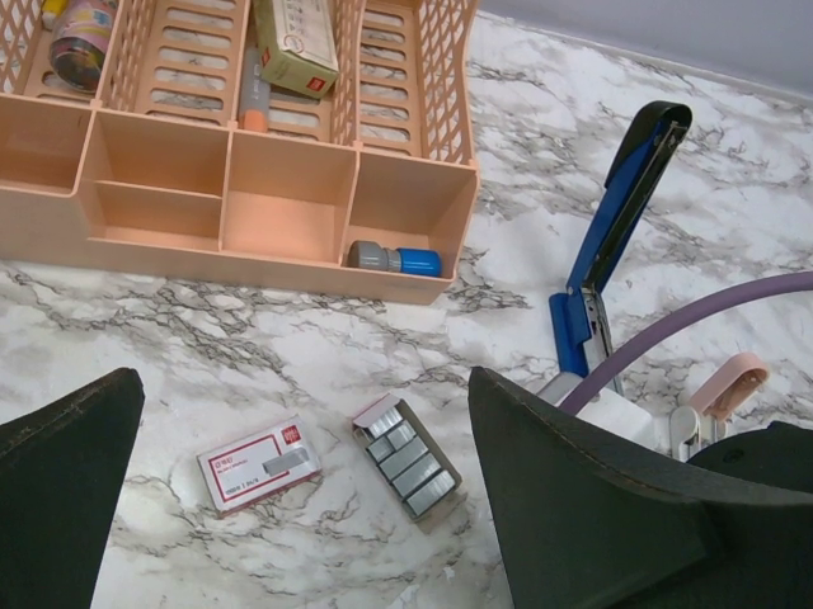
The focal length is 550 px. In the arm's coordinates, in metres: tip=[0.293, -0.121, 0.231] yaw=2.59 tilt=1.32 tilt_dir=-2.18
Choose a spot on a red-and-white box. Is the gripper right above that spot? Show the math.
Red-and-white box: at (267, 462)
Where the gripper would land: (241, 483)
Gap right in the image ≈ 0.015 m
Gap up in the image ≈ 0.013 m
Image right, in the arm's axes = (cos(yaw), sin(yaw)) = (cos(2.59), sin(2.59)) = (-0.852, 0.524)
Image up, in the arm's axes = (-sin(yaw), cos(yaw)) = (-0.524, -0.852)
Move = gap right × image right + gap up × image up = 0.015 × (-0.852, 0.524) + 0.013 × (-0.524, -0.852) = (-0.020, -0.003) m
New position = tip + move = (0.293, -0.121) + (-0.020, -0.003) = (0.273, -0.124) m
Distance to move = √((-0.020)² + (-0.003)²) = 0.02022 m
Lined up (within 0.02 m)? 0.02022 ≥ 0.02, so no
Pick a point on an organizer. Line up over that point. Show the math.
Organizer: at (38, 146)
Where the gripper would land: (241, 483)
Gap right in the image ≈ -0.146 m
Gap up in the image ≈ 0.203 m
Image right, in the arm's axes = (cos(yaw), sin(yaw)) = (cos(2.59), sin(2.59)) = (-0.852, 0.524)
Image up, in the arm's axes = (-sin(yaw), cos(yaw)) = (-0.524, -0.852)
Move = gap right × image right + gap up × image up = -0.146 × (-0.852, 0.524) + 0.203 × (-0.524, -0.852) = (0.018, -0.249) m
New position = tip + move = (0.293, -0.121) + (0.018, -0.249) = (0.311, -0.370) m
Distance to move = √(0.018² + (-0.249)²) = 0.250 m
Lined up already (within 0.02 m)? 0.250 ≥ 0.02, so no
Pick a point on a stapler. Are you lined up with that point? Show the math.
Stapler: at (659, 126)
Where the gripper would land: (241, 483)
Gap right in the image ≈ 0.243 m
Gap up in the image ≈ 0.210 m
Image right, in the arm's axes = (cos(yaw), sin(yaw)) = (cos(2.59), sin(2.59)) = (-0.852, 0.524)
Image up, in the arm's axes = (-sin(yaw), cos(yaw)) = (-0.524, -0.852)
Move = gap right × image right + gap up × image up = 0.243 × (-0.852, 0.524) + 0.210 × (-0.524, -0.852) = (-0.317, -0.052) m
New position = tip + move = (0.293, -0.121) + (-0.317, -0.052) = (-0.024, -0.173) m
Distance to move = √((-0.317)² + (-0.052)²) = 0.321 m
Lined up (within 0.02 m)? 0.321 ≥ 0.02, so no
